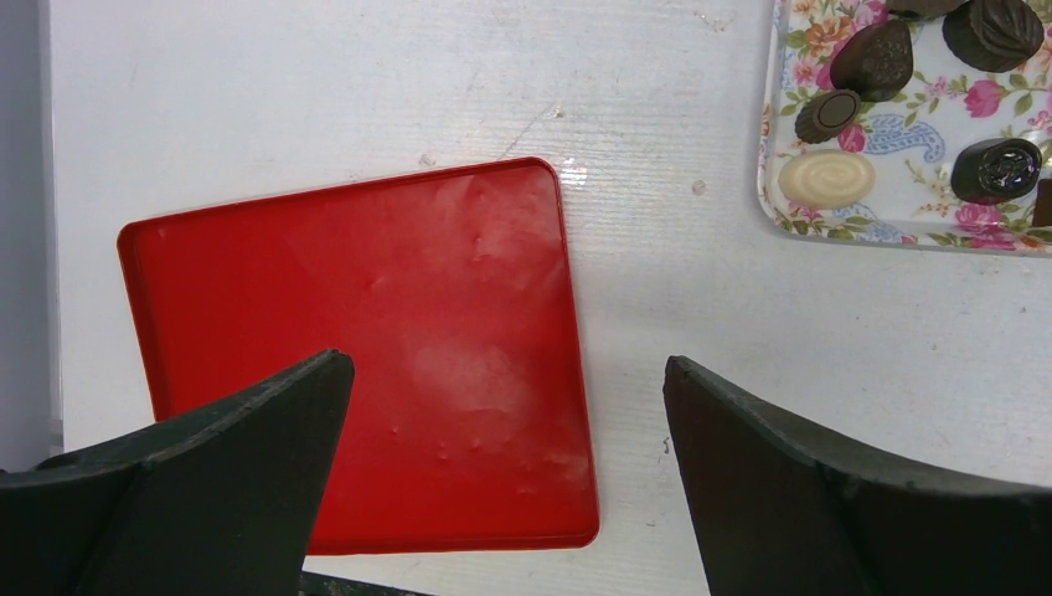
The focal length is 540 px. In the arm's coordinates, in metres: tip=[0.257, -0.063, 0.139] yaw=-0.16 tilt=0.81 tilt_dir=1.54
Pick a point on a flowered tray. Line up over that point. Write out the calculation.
Flowered tray: pixel (958, 106)
Where the gripper would land: (550, 316)
Offset right in the picture ≈ 0.182 m
Offset up in the picture ≈ 0.098 m
Picture right, in the arm's axes = (cos(yaw), sin(yaw)) = (cos(-0.16), sin(-0.16)) = (0.987, -0.159)
Picture up, in the arm's axes = (-sin(yaw), cos(yaw)) = (0.159, 0.987)
Move = offset right · picture right + offset up · picture up = 0.182 · (0.987, -0.159) + 0.098 · (0.159, 0.987) = (0.195, 0.068) m
Target = tip + move = (0.257, -0.063) + (0.195, 0.068) = (0.452, 0.005) m
Length of the move = √(0.195² + 0.068²) = 0.207 m
Lined up before moving (within 0.02 m)? 0.207 ≥ 0.02, so no
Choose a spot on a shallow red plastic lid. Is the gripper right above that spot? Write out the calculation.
Shallow red plastic lid: pixel (400, 270)
Where the gripper would land: (550, 316)
Offset right in the picture ≈ -0.080 m
Offset up in the picture ≈ 0.024 m
Picture right, in the arm's axes = (cos(yaw), sin(yaw)) = (cos(-0.16), sin(-0.16)) = (0.987, -0.159)
Picture up, in the arm's axes = (-sin(yaw), cos(yaw)) = (0.159, 0.987)
Move = offset right · picture right + offset up · picture up = -0.080 · (0.987, -0.159) + 0.024 · (0.159, 0.987) = (-0.075, 0.036) m
Target = tip + move = (0.257, -0.063) + (-0.075, 0.036) = (0.182, -0.027) m
Length of the move = √((-0.075)² + 0.036²) = 0.083 m
Lined up (within 0.02 m)? 0.083 ≥ 0.02, so no
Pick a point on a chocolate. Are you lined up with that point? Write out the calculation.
Chocolate: pixel (871, 68)
Where the gripper would land: (550, 316)
Offset right in the picture ≈ 0.138 m
Offset up in the picture ≈ 0.110 m
Picture right, in the arm's axes = (cos(yaw), sin(yaw)) = (cos(-0.16), sin(-0.16)) = (0.987, -0.159)
Picture up, in the arm's axes = (-sin(yaw), cos(yaw)) = (0.159, 0.987)
Move = offset right · picture right + offset up · picture up = 0.138 · (0.987, -0.159) + 0.110 · (0.159, 0.987) = (0.154, 0.087) m
Target = tip + move = (0.257, -0.063) + (0.154, 0.087) = (0.411, 0.024) m
Length of the move = √(0.154² + 0.087²) = 0.177 m
Lined up (within 0.02 m)? 0.177 ≥ 0.02, so no
